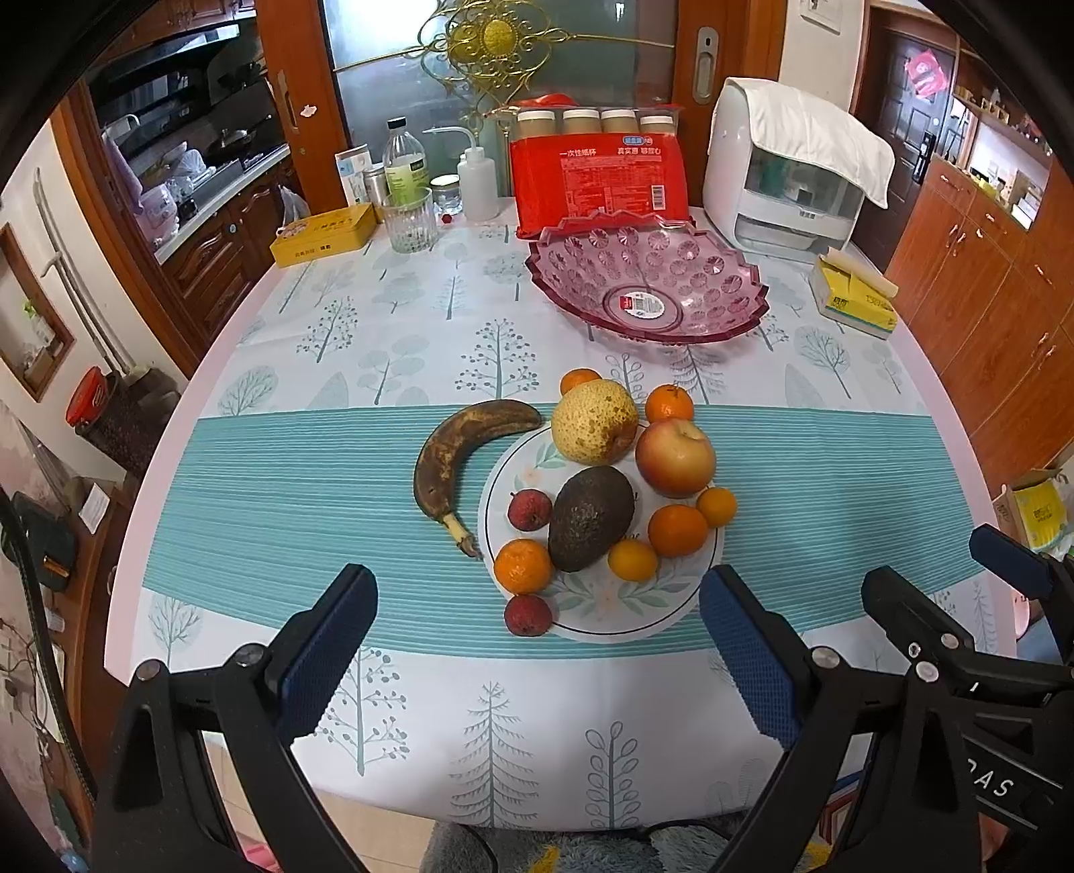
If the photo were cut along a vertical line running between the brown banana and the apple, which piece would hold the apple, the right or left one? right
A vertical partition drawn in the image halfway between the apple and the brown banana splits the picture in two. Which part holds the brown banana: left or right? left
